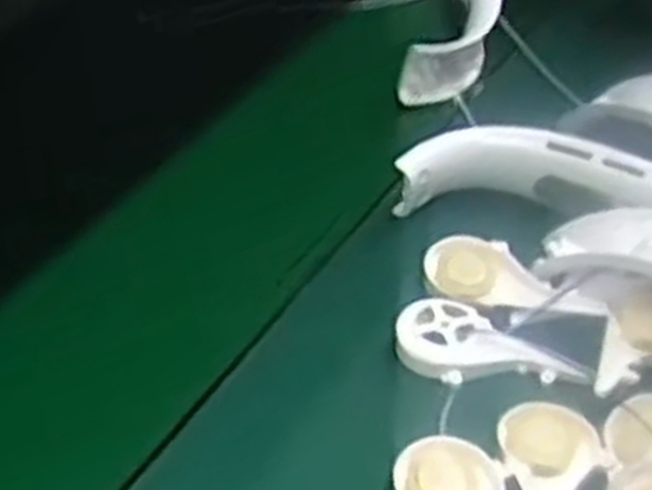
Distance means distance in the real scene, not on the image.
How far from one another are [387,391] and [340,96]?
0.979 ft

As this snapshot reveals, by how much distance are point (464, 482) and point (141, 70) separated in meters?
1.481

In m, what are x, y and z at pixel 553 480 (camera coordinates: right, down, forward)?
(0.100, 0.104, 0.491)

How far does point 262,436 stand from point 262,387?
0.031 meters

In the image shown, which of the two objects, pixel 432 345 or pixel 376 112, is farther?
pixel 376 112

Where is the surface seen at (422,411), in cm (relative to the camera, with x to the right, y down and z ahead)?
(4.6, 7.9, 52.4)

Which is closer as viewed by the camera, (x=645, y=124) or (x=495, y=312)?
(x=495, y=312)

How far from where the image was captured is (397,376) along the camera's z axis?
0.537 m

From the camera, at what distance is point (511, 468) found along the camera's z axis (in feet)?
1.600

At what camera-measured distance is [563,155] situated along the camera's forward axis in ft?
2.007

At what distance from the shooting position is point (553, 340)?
0.549 m

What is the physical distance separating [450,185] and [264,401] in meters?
0.187

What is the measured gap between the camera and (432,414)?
52.3 centimetres

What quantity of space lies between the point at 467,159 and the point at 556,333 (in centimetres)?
12.1

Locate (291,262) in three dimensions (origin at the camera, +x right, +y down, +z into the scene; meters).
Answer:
(-0.019, 0.010, 0.608)

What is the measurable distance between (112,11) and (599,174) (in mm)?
1370

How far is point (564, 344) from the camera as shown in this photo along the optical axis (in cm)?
54.5

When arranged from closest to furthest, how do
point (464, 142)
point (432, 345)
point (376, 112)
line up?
point (432, 345), point (464, 142), point (376, 112)

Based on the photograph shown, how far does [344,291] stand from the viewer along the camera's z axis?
585 millimetres

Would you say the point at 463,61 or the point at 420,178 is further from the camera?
the point at 463,61

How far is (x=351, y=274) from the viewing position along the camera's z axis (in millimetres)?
596

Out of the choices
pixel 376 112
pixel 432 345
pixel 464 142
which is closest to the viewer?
pixel 432 345

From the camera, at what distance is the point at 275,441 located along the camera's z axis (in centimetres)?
49.7
